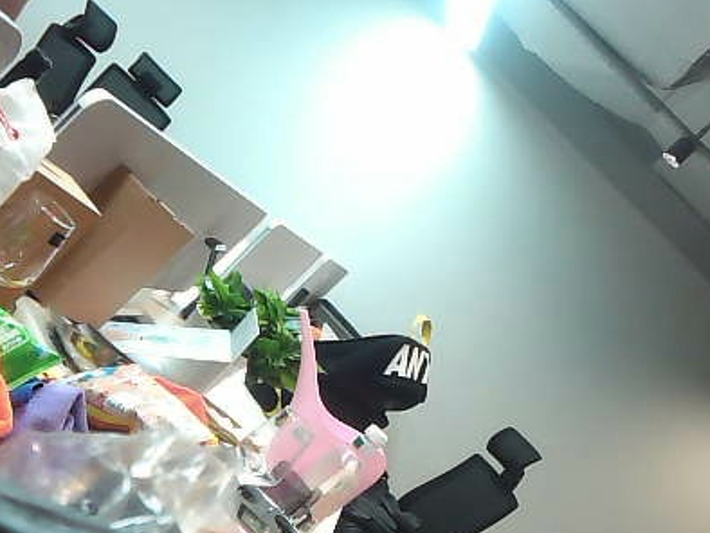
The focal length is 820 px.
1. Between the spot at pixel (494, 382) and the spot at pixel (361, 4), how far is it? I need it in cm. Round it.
Approximately 230 cm
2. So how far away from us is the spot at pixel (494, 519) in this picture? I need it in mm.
Approximately 3031 mm
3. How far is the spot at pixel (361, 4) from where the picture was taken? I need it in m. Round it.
Approximately 4.78 m
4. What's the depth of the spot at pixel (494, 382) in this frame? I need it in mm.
Approximately 4688 mm
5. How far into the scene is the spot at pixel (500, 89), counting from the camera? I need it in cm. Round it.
Approximately 485 cm
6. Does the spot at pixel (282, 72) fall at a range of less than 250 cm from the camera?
Nope
